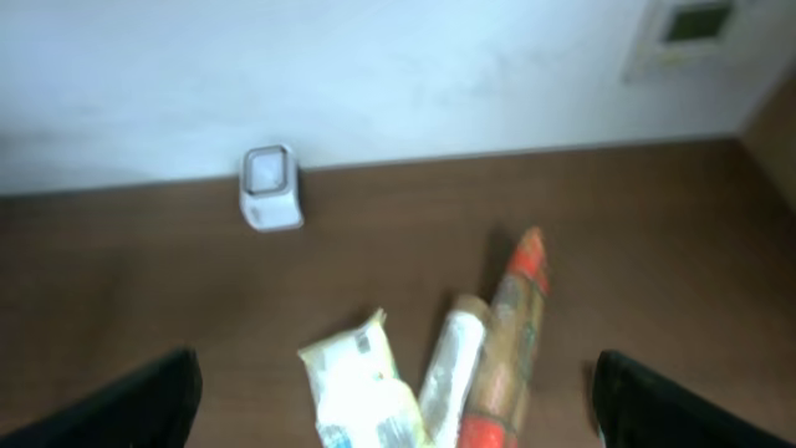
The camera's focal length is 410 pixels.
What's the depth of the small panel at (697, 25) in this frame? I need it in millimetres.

Approximately 545 mm.

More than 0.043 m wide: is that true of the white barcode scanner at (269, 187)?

yep

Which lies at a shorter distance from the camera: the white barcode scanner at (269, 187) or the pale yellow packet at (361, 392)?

The pale yellow packet is closer.

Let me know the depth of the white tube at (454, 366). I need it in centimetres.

47.7 cm, roughly.

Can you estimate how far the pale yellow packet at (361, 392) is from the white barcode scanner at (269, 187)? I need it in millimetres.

Close to 374 mm.

